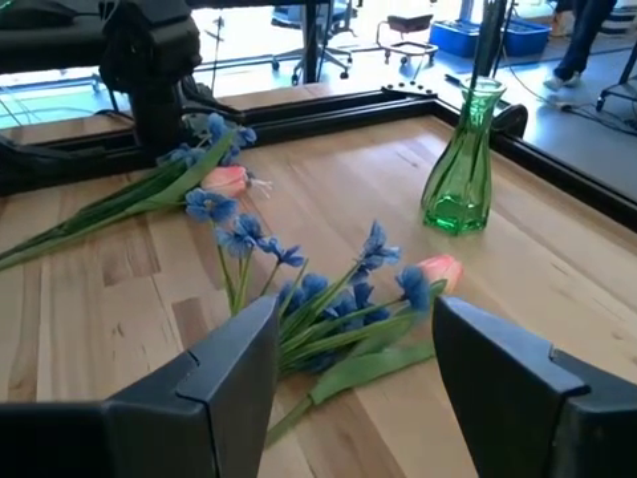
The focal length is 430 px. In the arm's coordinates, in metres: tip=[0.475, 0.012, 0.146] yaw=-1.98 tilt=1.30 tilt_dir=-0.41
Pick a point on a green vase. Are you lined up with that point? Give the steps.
Green vase: pixel (455, 194)
Where the gripper would land if lowered vertically: below the image
Gap right in the image ~ 0.109 m
Gap up in the image ~ 0.259 m
Image right, in the arm's axes = (cos(yaw), sin(yaw)) = (cos(-1.98), sin(-1.98)) = (-0.398, -0.917)
Image up, in the arm's axes = (-sin(yaw), cos(yaw)) = (0.917, -0.398)
Move = gap right * image right + gap up * image up = 0.109 * (-0.398, -0.917) + 0.259 * (0.917, -0.398) = (0.194, -0.203) m
New position = tip + move = (0.475, 0.012) + (0.194, -0.203) = (0.669, -0.191) m
Length of the move = sqrt(0.194**2 + (-0.203)**2) = 0.281 m
Lined up (within 0.02 m)? 0.281 >= 0.02, so no
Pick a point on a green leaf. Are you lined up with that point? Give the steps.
Green leaf: pixel (361, 369)
Where the gripper would land if lowered vertically: below the image
Gap right in the image ~ 0.013 m
Gap up in the image ~ 0.091 m
Image right, in the arm's axes = (cos(yaw), sin(yaw)) = (cos(-1.98), sin(-1.98)) = (-0.398, -0.917)
Image up, in the arm's axes = (-sin(yaw), cos(yaw)) = (0.917, -0.398)
Move = gap right * image right + gap up * image up = 0.013 * (-0.398, -0.917) + 0.091 * (0.917, -0.398) = (0.078, -0.048) m
New position = tip + move = (0.475, 0.012) + (0.078, -0.048) = (0.553, -0.036) m
Length of the move = sqrt(0.078**2 + (-0.048)**2) = 0.092 m
Lined up (within 0.02 m)? 0.092 >= 0.02, so no
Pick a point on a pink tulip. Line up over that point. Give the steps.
Pink tulip: pixel (441, 267)
Where the gripper would land if lowered vertically: below the image
Gap right in the image ~ 0.075 m
Gap up in the image ~ 0.163 m
Image right, in the arm's axes = (cos(yaw), sin(yaw)) = (cos(-1.98), sin(-1.98)) = (-0.398, -0.917)
Image up, in the arm's axes = (-sin(yaw), cos(yaw)) = (0.917, -0.398)
Move = gap right * image right + gap up * image up = 0.075 * (-0.398, -0.917) + 0.163 * (0.917, -0.398) = (0.120, -0.134) m
New position = tip + move = (0.475, 0.012) + (0.120, -0.134) = (0.595, -0.122) m
Length of the move = sqrt(0.120**2 + (-0.134)**2) = 0.180 m
Lined up already (within 0.02 m)? 0.180 >= 0.02, so no
